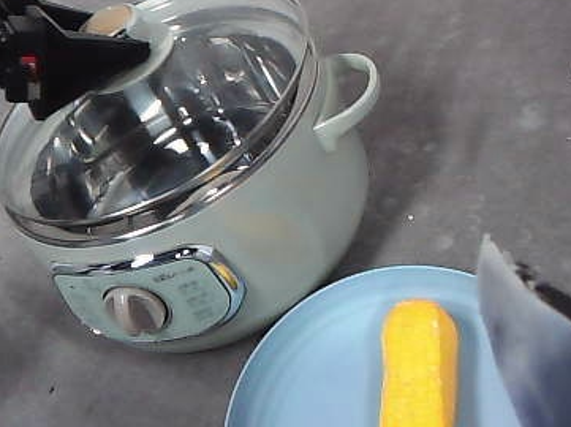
Q1. Which vertical direction in the image is the plate at pixel (304, 410) from the corn? Answer up or down. Answer in JSON.
A1. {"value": "down"}

Q2. Which direction, right or left, takes the gripper closer to the corn? Answer in JSON.
A2. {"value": "right"}

Q3. Based on the image, should the gripper go right or left to line up with the plate at pixel (304, 410)? Answer in JSON.
A3. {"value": "right"}

